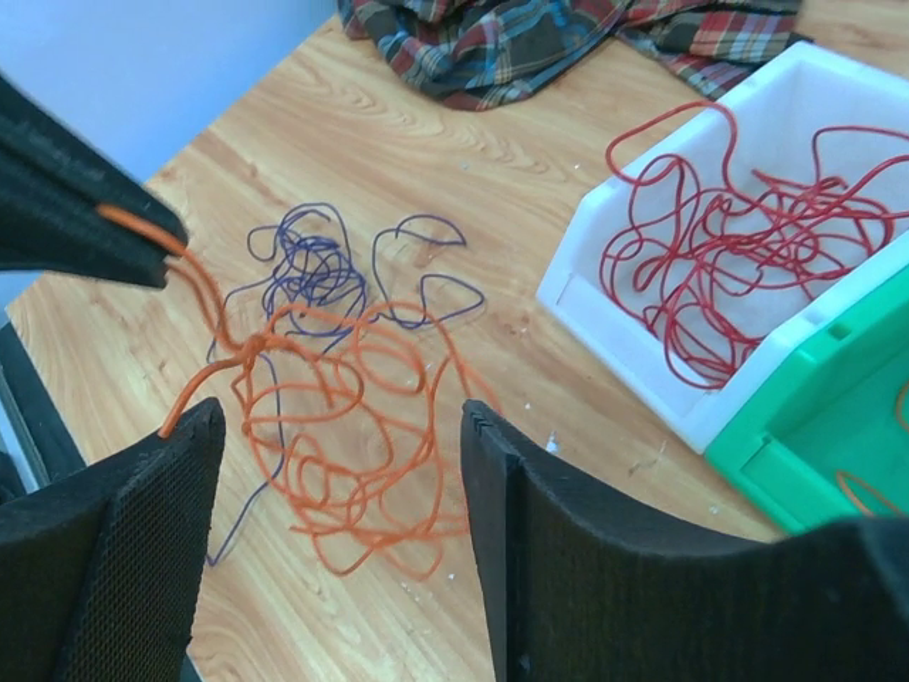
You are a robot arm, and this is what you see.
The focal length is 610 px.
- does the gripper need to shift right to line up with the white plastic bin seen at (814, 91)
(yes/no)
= Yes.
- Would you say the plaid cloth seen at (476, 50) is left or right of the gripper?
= right
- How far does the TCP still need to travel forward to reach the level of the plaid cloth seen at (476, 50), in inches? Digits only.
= 16.0
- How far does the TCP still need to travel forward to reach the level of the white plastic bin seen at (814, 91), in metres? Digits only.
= 0.212
